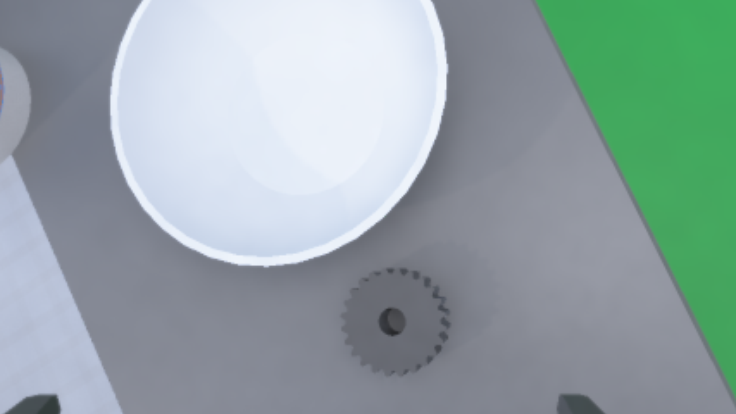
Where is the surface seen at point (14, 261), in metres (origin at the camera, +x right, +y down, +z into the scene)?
(-0.160, 0.025, 0.271)

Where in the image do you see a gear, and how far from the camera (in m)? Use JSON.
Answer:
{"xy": [376, 325], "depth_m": 0.212}

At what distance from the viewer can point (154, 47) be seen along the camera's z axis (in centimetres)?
23.1

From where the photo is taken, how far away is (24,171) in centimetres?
27.6

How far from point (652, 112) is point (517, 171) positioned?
0.682 meters

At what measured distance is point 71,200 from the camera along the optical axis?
0.268 m

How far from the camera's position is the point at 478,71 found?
229mm

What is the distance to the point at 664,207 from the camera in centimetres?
78.9

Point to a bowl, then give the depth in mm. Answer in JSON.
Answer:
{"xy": [278, 90], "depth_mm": 245}

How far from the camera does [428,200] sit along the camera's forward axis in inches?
8.99

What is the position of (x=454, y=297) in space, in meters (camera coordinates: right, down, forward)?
(0.032, 0.034, 0.222)

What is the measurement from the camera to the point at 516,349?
21.4 centimetres

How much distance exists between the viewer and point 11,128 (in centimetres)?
27.1
